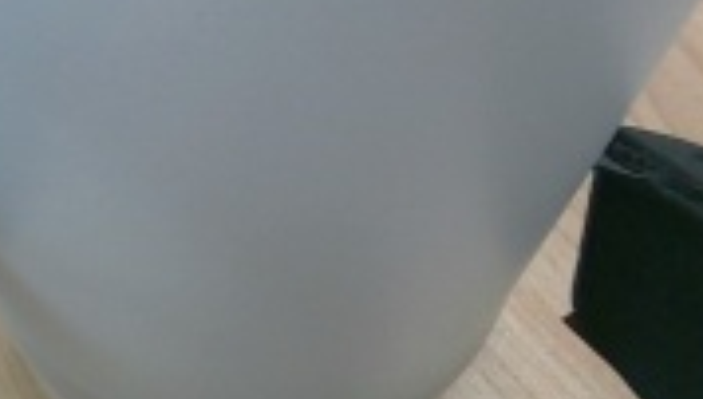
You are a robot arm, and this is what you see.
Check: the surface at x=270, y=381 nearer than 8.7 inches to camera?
Yep.
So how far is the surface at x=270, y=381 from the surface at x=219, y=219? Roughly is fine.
About 2 inches.
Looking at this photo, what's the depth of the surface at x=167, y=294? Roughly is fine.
About 3 inches.
